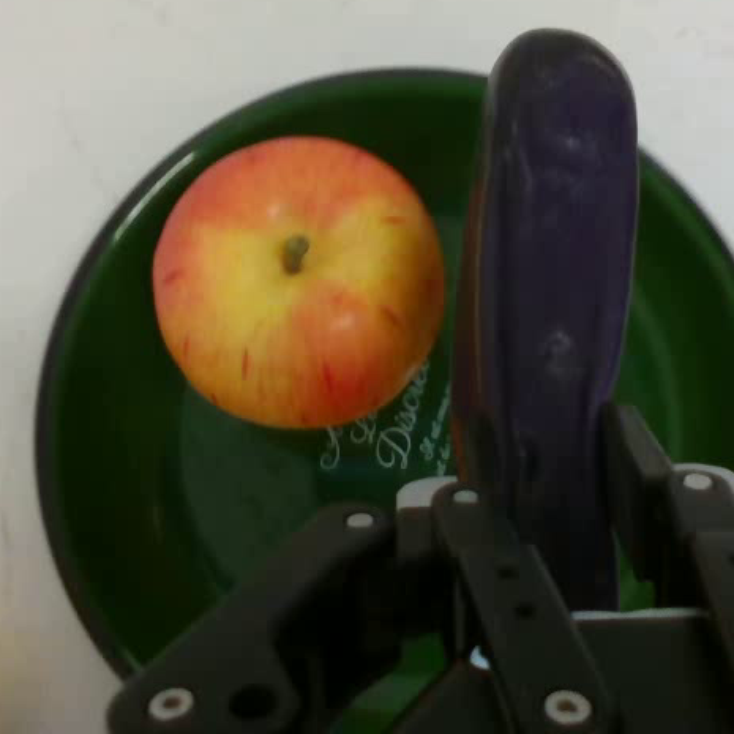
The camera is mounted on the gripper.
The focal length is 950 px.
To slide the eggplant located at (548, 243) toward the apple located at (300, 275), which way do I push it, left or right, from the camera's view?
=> left
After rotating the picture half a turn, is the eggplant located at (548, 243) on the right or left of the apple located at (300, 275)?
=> left
